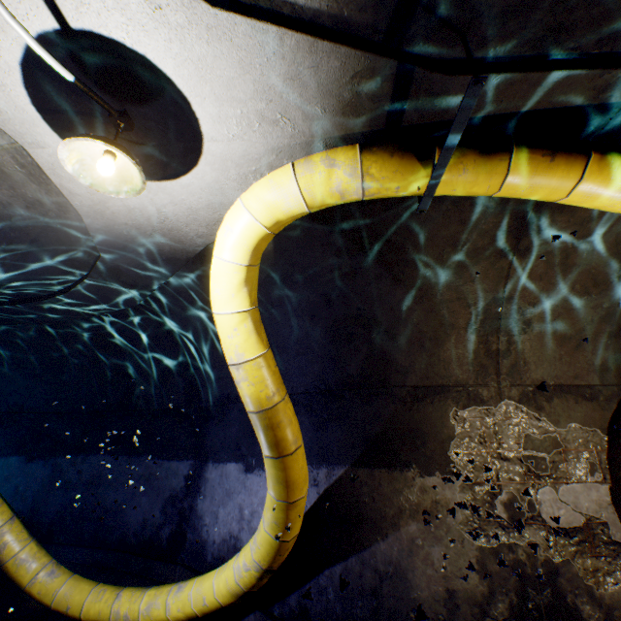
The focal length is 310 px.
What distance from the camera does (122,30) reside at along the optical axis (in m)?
1.75

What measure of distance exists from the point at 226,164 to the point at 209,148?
7.1 inches

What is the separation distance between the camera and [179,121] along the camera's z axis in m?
2.24

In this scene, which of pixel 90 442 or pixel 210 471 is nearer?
pixel 210 471

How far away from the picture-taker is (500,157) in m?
2.16

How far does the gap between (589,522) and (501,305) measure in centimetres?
240

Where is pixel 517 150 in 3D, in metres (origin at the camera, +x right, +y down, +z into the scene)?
(1.42, -1.10, 2.13)

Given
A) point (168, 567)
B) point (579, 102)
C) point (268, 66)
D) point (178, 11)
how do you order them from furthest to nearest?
point (168, 567), point (579, 102), point (268, 66), point (178, 11)

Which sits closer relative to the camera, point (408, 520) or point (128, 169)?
point (128, 169)

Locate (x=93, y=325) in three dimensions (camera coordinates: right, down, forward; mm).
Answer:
(-4346, 301, 6223)

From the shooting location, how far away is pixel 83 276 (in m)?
4.55

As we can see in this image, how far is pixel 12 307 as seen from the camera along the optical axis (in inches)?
211

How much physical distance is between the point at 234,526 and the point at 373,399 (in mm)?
3016

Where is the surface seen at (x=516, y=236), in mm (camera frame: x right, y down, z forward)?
(2162, -778, 3256)

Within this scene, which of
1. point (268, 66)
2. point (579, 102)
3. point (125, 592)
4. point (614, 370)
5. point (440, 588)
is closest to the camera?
point (268, 66)

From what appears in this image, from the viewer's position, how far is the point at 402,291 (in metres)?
3.61

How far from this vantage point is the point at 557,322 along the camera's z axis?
3.65m

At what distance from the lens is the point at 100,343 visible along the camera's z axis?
6.58 m

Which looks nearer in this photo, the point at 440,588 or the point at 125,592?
the point at 440,588

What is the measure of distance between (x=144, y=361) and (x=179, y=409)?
130 cm

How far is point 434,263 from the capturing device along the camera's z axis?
3.45 metres

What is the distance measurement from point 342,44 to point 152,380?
21.9ft

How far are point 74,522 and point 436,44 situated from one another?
30.5ft
